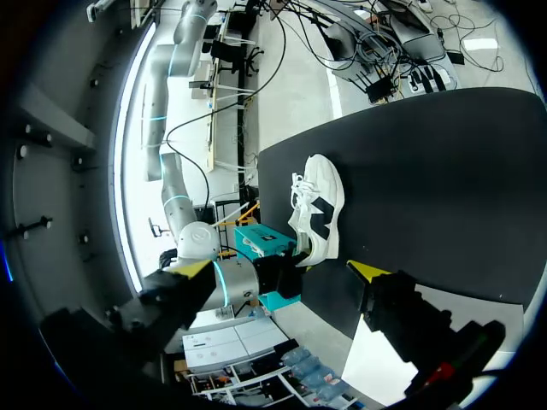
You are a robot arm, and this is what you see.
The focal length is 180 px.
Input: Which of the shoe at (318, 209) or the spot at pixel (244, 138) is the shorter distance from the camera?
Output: the shoe at (318, 209)
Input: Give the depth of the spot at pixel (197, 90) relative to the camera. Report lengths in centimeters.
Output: 286.1 centimeters
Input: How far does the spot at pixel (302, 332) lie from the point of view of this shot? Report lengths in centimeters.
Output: 214.9 centimeters
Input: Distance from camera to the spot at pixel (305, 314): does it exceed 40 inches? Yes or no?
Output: yes
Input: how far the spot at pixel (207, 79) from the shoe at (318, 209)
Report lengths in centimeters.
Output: 381.4 centimeters
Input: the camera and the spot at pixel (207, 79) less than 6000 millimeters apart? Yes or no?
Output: yes
